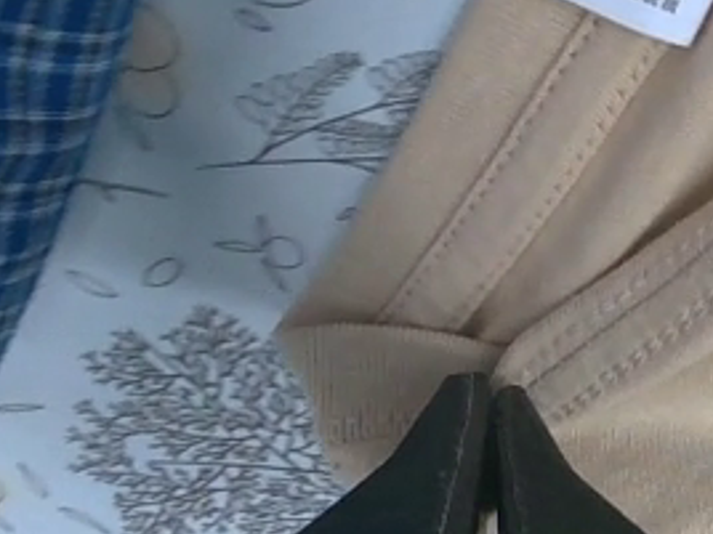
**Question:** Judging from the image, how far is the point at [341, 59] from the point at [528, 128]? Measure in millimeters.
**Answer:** 27

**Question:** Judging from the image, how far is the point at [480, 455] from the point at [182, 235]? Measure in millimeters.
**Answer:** 68

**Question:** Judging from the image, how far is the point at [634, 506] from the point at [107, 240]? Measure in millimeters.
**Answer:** 92

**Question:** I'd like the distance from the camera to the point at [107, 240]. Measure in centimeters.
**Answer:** 16.5

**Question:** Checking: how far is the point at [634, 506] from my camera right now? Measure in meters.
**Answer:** 0.161

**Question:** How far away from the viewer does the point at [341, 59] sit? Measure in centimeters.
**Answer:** 14.1

